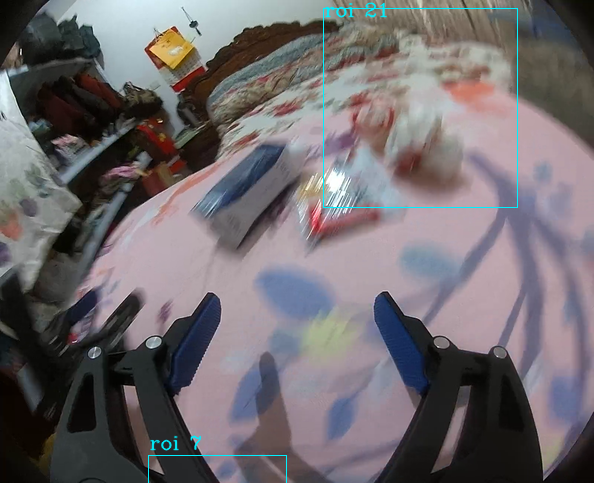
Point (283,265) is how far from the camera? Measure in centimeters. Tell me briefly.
About 18.4 centimeters.
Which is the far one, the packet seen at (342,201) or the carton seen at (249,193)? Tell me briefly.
My answer is the carton.
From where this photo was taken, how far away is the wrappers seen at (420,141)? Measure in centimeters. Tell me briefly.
Somewhere near 14.6 centimeters.
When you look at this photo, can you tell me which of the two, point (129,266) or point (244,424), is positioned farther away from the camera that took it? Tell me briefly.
Point (129,266), by depth.
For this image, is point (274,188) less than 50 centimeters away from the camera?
Yes
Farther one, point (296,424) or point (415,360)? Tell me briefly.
Point (296,424) is further.
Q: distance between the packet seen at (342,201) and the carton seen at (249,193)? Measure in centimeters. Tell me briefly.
They're about 8.6 centimeters apart.
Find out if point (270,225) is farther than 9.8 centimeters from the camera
Yes
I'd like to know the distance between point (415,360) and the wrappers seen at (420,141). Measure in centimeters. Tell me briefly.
15.2 centimeters
